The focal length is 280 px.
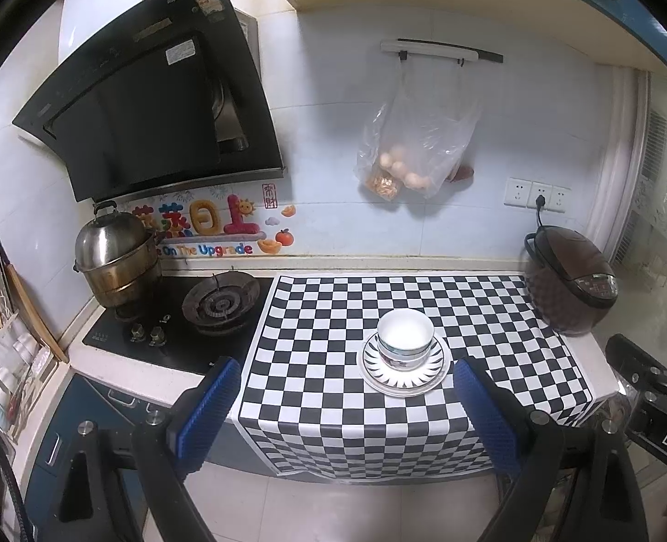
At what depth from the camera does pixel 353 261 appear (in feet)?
3.077

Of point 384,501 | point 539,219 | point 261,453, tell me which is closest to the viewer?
point 261,453

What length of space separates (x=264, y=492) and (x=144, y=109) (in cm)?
146.8

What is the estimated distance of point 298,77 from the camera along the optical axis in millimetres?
617

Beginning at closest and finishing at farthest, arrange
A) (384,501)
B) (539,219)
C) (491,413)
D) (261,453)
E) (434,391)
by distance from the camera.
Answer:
(491,413)
(434,391)
(261,453)
(539,219)
(384,501)

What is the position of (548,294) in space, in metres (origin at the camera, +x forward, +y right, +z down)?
(0.618, 0.601, 0.064)

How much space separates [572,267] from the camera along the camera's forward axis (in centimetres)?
53.6

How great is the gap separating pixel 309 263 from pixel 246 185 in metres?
0.338

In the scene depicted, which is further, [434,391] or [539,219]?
[539,219]

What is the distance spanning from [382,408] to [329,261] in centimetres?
53.8

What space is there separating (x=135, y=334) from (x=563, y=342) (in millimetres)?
1268

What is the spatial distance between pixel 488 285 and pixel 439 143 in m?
0.497

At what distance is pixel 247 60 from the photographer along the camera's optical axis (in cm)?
43.4

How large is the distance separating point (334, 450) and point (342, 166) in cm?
73.4

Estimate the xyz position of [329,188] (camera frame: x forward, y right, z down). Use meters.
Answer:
(0.806, -0.013, -0.245)

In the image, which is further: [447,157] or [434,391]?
[447,157]

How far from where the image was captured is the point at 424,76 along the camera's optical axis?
566mm

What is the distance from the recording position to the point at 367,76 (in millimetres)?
599

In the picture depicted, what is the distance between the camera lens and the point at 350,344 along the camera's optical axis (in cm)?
68.5

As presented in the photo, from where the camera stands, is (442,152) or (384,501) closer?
(442,152)

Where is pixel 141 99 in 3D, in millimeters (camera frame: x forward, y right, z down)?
(459, -463, -412)

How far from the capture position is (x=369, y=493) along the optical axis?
3.057 feet

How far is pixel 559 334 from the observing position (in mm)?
612
